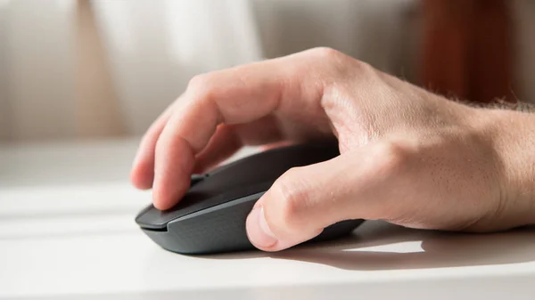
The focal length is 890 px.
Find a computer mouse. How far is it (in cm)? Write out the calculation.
Location: (232, 203)
Edge pixels: (150, 237), (339, 153)
Size in the image = sqrt((339 - 150)**2 + (237 - 153)**2) = 207 px
Real size ~ 8.3 cm
Distance from the camera = focal length * real size / size in the image = 890 * 8.3 / 207 = 35.7 cm
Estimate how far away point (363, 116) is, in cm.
35.7
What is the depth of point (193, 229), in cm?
34.7
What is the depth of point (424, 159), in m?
0.333
